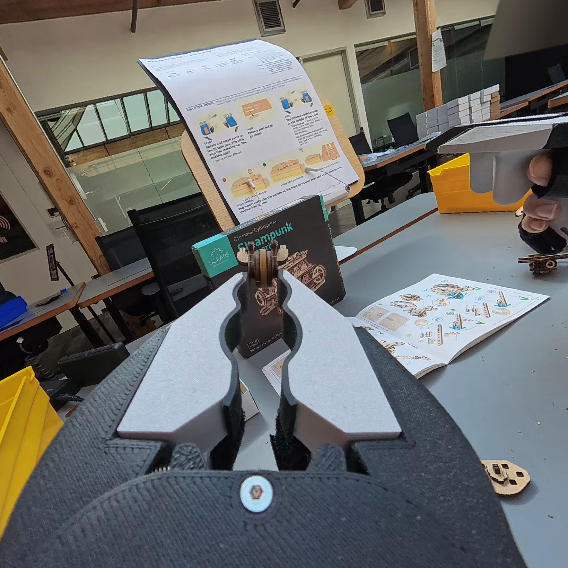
which is nearer, the spot at (392, 393) or the spot at (286, 43)

The spot at (392, 393) is in front.

which is nearer, the spot at (363, 14) or the spot at (397, 352)

The spot at (397, 352) is in front.

which is nearer, the spot at (411, 183) or the spot at (505, 422)

The spot at (505, 422) is in front.

